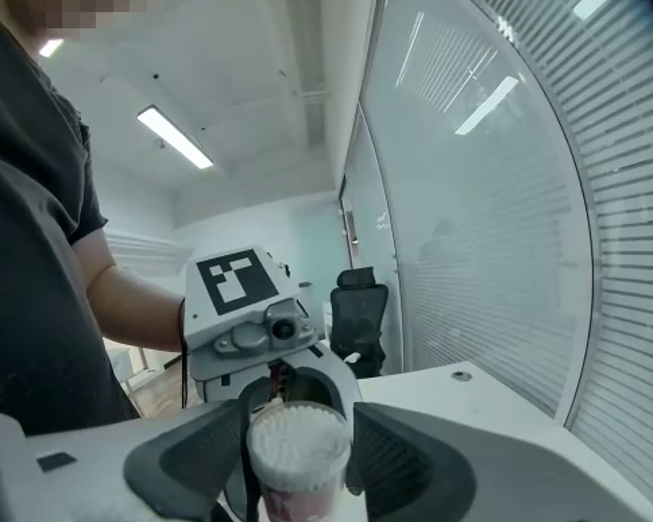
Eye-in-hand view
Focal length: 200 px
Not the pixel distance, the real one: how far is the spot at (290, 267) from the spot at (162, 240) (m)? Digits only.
2.05
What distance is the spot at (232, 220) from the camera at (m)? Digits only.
3.28
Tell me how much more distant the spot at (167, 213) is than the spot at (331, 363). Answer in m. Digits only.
2.96
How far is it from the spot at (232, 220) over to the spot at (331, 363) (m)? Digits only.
3.61
